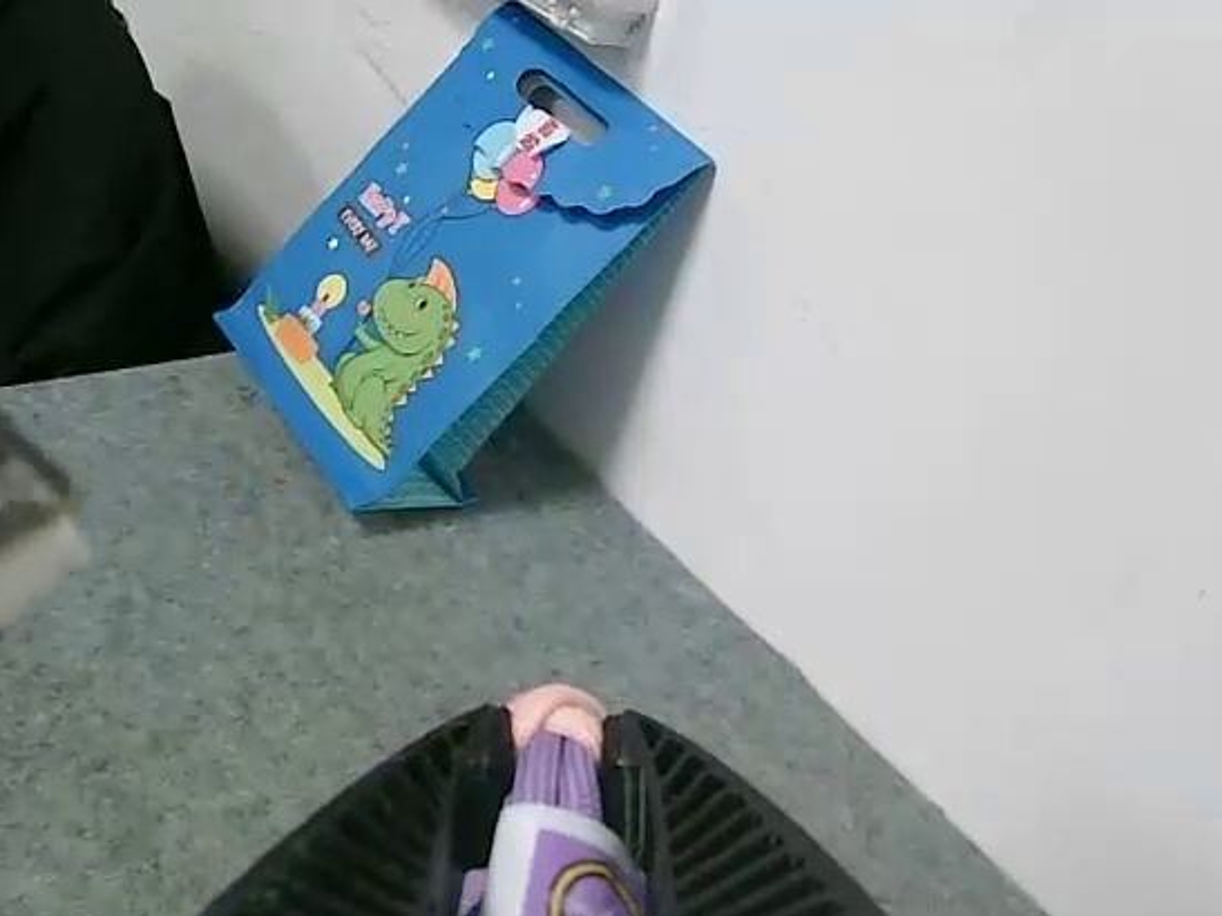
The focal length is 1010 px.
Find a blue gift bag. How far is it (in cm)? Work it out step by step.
Position in the image: (409, 313)
Opposite edges: (307, 448), (628, 91)
Apparent size = √((628 − 307)² + (448 − 91)²) = 480 px
True size ≈ 26.8 cm
Distance from the camera = focal length × true size ÷ apparent size = 1010 × 26.8 ÷ 480 = 56.4 cm
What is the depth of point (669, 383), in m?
0.587
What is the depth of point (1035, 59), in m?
0.400
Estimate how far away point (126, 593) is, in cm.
48.4
